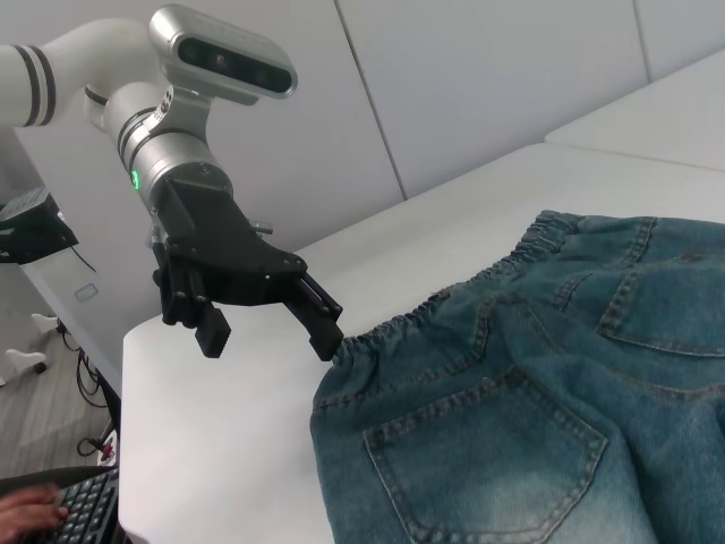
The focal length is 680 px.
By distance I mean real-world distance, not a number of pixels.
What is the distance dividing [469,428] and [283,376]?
0.20 m

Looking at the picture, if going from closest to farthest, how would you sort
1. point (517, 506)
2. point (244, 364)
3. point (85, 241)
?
point (517, 506) < point (244, 364) < point (85, 241)

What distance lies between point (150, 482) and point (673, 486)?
354 mm

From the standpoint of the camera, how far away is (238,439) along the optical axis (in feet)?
1.68

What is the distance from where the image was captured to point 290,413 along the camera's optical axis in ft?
1.70

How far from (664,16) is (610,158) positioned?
0.29 metres

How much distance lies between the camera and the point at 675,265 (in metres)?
0.48

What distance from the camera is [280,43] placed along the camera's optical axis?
2.544ft

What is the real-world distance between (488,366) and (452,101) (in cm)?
48.9

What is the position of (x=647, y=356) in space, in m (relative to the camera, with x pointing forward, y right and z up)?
(0.426, 0.171, -0.051)

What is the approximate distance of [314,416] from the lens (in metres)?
0.47

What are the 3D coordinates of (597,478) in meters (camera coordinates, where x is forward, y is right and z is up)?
(0.349, 0.115, -0.104)

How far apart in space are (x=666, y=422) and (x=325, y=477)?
0.20 meters

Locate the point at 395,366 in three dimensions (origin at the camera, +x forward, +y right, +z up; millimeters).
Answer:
(506, 20, -69)

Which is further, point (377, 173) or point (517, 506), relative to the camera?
point (377, 173)

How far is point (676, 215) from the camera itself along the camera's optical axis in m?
0.58

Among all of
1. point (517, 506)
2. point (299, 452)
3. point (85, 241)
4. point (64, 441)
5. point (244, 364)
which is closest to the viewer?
point (517, 506)

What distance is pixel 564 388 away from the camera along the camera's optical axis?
1.335 feet

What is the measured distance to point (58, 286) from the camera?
1.49 meters

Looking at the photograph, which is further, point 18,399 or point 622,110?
point 18,399

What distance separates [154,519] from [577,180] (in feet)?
1.73

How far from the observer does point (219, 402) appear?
1.891 feet
